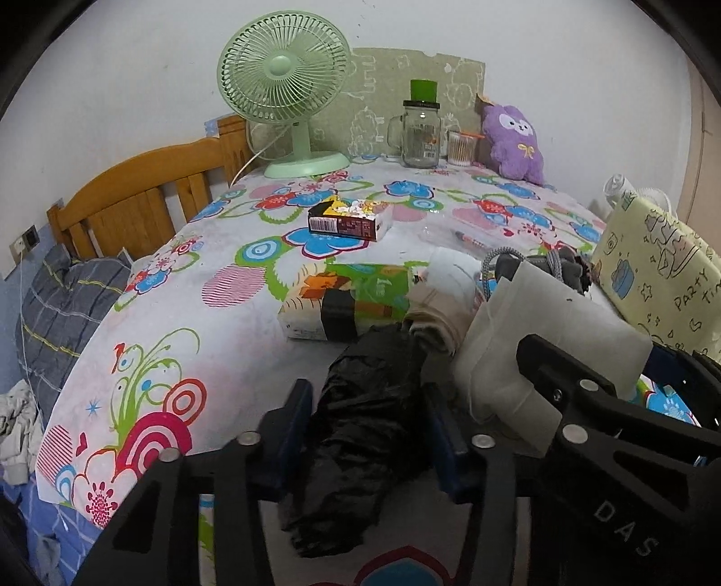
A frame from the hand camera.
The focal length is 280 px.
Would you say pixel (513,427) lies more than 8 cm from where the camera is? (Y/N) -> Y
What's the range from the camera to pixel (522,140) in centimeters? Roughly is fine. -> 43 cm
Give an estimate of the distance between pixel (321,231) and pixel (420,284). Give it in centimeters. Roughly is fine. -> 14 cm
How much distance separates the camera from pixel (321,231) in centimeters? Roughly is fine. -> 26 cm
